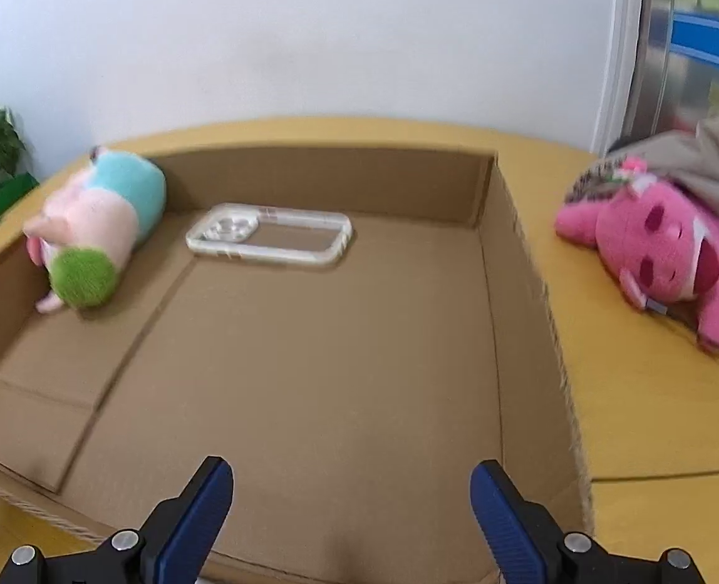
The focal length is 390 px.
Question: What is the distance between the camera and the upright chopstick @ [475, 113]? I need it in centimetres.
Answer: not found

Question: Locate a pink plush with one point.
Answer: [661, 250]

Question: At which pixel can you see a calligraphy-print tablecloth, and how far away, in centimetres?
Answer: no calligraphy-print tablecloth in view

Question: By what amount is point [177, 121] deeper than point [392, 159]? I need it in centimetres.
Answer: approx. 45.9 centimeters

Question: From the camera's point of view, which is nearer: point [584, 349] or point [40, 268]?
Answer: point [584, 349]

